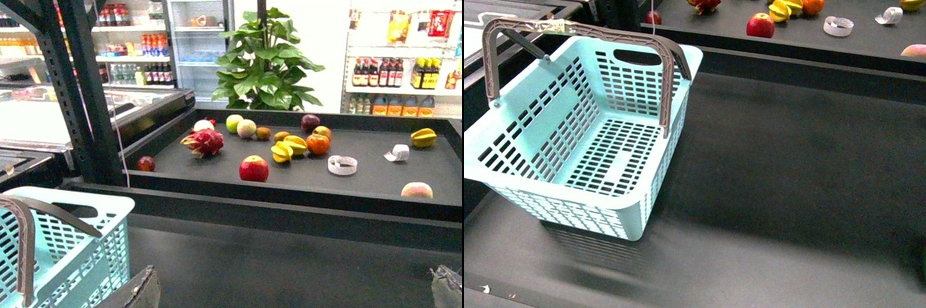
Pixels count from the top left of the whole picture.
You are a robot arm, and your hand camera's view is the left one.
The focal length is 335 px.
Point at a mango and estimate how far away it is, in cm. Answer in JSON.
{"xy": [423, 138], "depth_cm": 129.8}
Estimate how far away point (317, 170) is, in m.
1.173
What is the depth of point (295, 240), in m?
0.803
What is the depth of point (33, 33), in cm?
77.1
